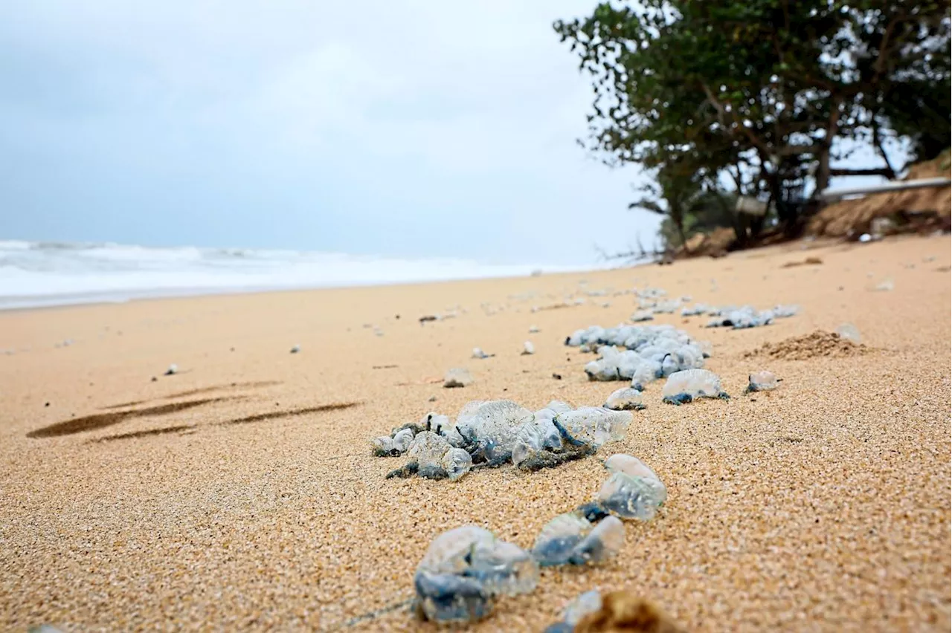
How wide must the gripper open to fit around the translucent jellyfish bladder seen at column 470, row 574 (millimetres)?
About 60 millimetres across.
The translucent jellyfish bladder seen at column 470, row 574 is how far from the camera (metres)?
Maybe 0.408 metres.
